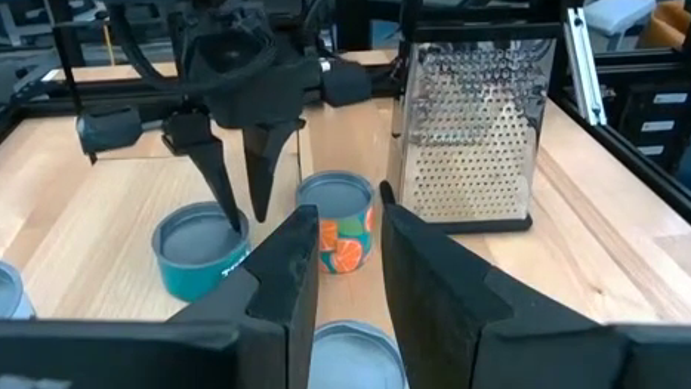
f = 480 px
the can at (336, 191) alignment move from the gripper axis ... right 1 inch; down 5 inches
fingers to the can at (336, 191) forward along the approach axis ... 10 inches
